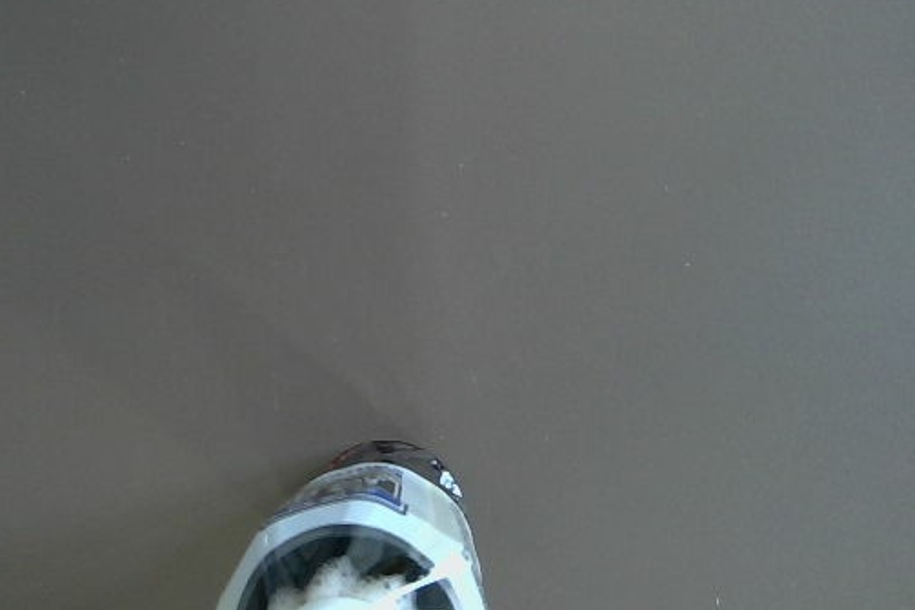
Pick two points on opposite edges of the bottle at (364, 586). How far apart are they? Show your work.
Physical size ~ 6.0 cm
Edges: (226, 586), (481, 586)
Size in pixels = 481 - 226 = 255 px
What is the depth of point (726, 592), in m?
0.338
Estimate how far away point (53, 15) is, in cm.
39.6
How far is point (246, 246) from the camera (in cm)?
37.5
